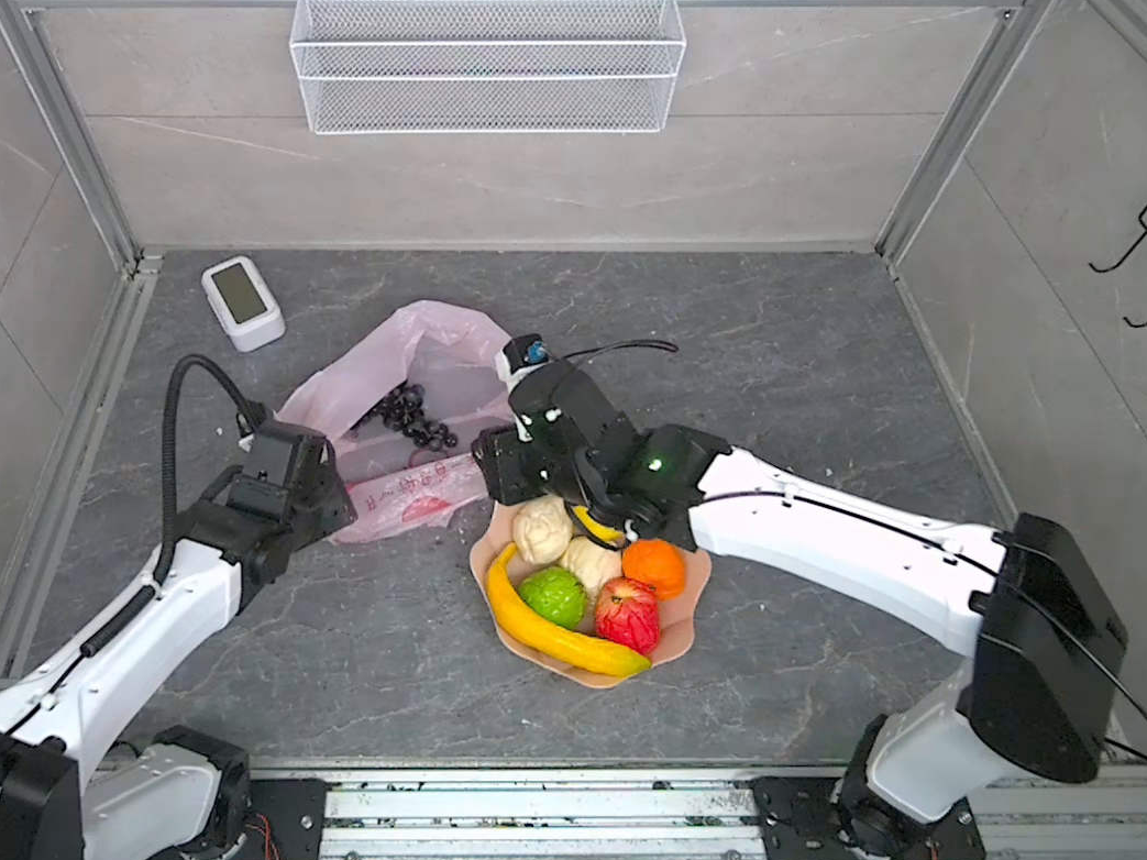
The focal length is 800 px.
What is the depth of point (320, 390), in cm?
95.8
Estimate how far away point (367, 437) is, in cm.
101.7
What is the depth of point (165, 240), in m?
1.249
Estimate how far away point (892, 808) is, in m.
0.633
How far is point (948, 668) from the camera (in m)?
0.845
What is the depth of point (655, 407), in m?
1.055
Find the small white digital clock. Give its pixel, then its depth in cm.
(238, 294), 112.5 cm
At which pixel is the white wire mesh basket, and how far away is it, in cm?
(356, 70), 90.1 cm
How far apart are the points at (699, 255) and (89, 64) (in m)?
0.888
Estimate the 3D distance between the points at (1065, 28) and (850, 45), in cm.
22.6
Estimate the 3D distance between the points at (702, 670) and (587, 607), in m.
0.144
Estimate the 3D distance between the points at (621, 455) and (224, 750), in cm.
41.3
